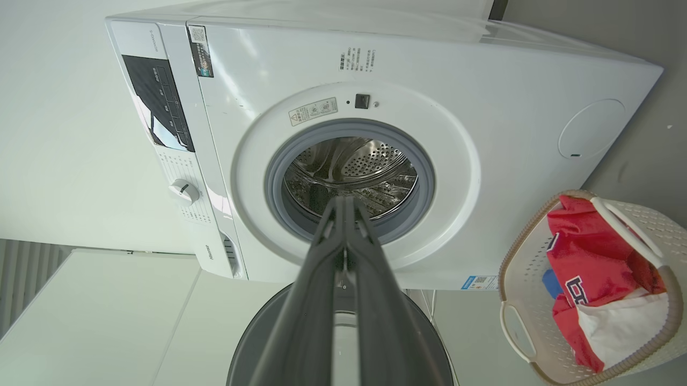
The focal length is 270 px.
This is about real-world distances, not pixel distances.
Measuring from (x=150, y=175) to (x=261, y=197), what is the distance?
93.2 centimetres

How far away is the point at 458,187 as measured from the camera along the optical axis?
1.708 feet

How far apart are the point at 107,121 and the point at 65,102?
156mm

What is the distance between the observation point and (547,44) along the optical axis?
1.223 ft

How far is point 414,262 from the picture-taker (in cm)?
65.1

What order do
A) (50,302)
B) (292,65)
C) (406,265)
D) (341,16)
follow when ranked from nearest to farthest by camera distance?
(292,65), (341,16), (406,265), (50,302)

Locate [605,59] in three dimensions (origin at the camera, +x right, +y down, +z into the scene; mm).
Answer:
(384, -189, 360)

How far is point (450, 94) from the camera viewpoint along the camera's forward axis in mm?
389

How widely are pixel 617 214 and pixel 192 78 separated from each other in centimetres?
61.3

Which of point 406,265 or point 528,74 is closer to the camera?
point 528,74

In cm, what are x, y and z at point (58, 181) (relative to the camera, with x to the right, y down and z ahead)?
(-135.4, -4.1, 121.2)

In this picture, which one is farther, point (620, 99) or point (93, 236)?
point (93, 236)

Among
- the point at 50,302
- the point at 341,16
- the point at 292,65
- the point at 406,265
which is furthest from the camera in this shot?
the point at 50,302

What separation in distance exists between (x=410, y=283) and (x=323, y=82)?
56.0cm

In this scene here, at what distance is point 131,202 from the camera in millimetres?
1307

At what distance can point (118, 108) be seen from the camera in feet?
3.260

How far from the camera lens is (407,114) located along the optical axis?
430mm

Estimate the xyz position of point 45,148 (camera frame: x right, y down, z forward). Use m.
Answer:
(-1.285, -0.182, 1.093)

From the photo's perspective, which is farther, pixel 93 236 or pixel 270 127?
pixel 93 236

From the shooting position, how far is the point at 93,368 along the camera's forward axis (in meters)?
1.073

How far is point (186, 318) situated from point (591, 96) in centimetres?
163.1

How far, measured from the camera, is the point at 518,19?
2.450ft

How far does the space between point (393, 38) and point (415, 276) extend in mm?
563
